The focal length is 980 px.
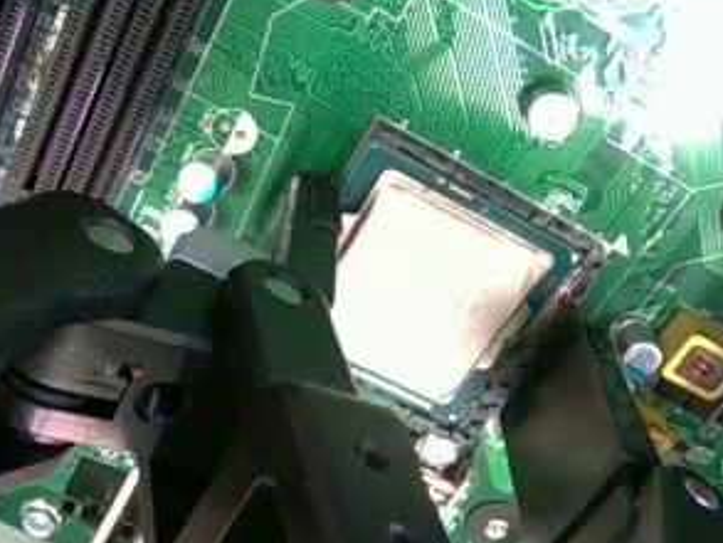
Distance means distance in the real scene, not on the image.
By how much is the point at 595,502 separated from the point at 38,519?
11.4 centimetres

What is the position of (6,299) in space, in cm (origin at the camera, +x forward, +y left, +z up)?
(9.1, 3.3, -0.3)

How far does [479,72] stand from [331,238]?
0.111 ft

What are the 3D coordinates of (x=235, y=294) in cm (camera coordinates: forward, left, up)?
(11.0, 1.4, -0.3)

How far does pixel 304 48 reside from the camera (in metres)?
0.145

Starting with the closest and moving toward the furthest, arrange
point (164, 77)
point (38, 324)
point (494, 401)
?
point (38, 324) → point (164, 77) → point (494, 401)

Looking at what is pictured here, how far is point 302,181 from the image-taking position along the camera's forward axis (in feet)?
0.487

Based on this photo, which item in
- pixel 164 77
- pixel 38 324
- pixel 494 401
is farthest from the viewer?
pixel 494 401

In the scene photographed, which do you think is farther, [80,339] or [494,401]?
[494,401]

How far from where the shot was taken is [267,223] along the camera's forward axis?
0.157m

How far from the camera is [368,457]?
88 mm

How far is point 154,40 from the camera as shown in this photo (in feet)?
0.465

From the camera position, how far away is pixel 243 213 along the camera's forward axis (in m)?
0.157

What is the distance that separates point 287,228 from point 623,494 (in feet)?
0.184

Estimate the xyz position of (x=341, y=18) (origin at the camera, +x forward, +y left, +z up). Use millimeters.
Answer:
(143, 3, 36)

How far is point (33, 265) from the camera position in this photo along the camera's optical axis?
0.096m

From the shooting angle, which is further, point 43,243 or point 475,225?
point 475,225

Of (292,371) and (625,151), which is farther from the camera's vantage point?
(625,151)

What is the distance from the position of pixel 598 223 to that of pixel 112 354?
0.273ft

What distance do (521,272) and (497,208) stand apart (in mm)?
11

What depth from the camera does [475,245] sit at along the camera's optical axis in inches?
6.00

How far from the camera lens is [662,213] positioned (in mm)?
153

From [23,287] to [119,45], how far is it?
0.059 m
